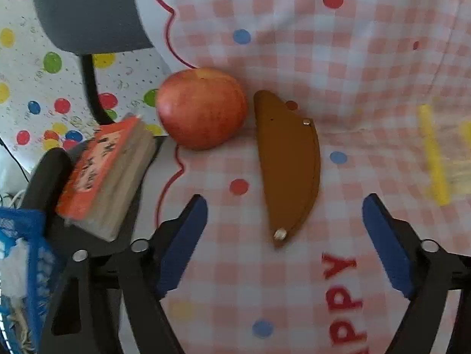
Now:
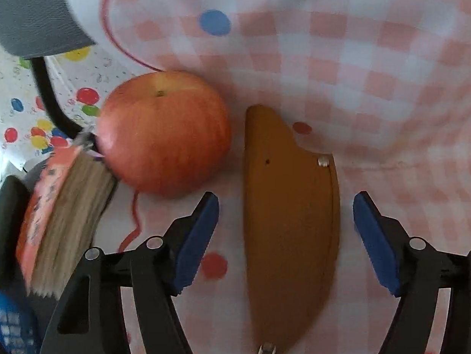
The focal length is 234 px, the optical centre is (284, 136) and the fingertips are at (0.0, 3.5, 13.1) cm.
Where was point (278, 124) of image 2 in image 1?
[276, 102]
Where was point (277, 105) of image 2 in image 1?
[275, 89]
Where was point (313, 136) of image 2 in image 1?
[300, 110]
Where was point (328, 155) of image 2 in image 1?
[310, 119]
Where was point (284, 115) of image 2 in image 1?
[280, 96]
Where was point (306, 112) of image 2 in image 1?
[294, 93]
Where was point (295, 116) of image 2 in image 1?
[287, 96]
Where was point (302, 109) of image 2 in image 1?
[291, 91]
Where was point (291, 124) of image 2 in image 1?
[285, 102]
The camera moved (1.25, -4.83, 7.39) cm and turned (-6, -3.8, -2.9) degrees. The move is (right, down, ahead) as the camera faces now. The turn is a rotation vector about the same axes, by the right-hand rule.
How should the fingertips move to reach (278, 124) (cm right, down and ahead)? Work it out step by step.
Match in image 1: (276, 102)
Lens distortion: small
Without the rotation = (276, 102) rotated by (6, 3.8, 2.9) degrees = (294, 77)
Disparity in y = 77 − 124 = -47 px
Pixels from centre = 77 − 136 = -59 px
Depth = (focal length × move down − pixels from centre × move ahead) / disparity = (234 × (-4.83) − (-59) × 7.39) / (-47) = (-1130.22 − (-436.01)) / (-47) = -694.21 / (-47) = 14.8 cm
Right of the camera = (x − centre x) × depth / focal length = (278 − 284) × 14.8 / 234 = -0.4 cm
Down from the camera = (y − centre y) × depth / focal length = (124 − 136) × 14.8 / 234 = -0.8 cm
Offset = (right, down, depth) − fingertips = (-0.4, -0.8, 14.8) − (0.0, 3.5, 13.1) = (-0.4, -4.3, 1.7) cm
Is that point where the fingertips would close? no
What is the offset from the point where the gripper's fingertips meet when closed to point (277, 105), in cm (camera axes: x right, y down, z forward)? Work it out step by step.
Match in image 1: (275, 89)
Lens distortion: small
Without the rotation = (275, 89) rotated by (6, 3.8, 2.9) degrees = (294, 63)
Disparity in y = 63 − 105 = -42 px
Pixels from centre = 63 − 136 = -73 px
Depth = (focal length × move down − pixels from centre × move ahead) / disparity = (234 × (-4.83) − (-73) × 7.39) / (-42) = (-1130.22 − (-539.47)) / (-42) = -590.75 / (-42) = 14.1 cm
Right of the camera = (x − centre x) × depth / focal length = (277 − 284) × 14.1 / 234 = -0.4 cm
Down from the camera = (y − centre y) × depth / focal length = (105 − 136) × 14.1 / 234 = -1.9 cm
Offset = (right, down, depth) − fingertips = (-0.4, -1.9, 14.1) − (0.0, 3.5, 13.1) = (-0.4, -5.4, 1.0) cm
Is that point where the fingertips would close? no
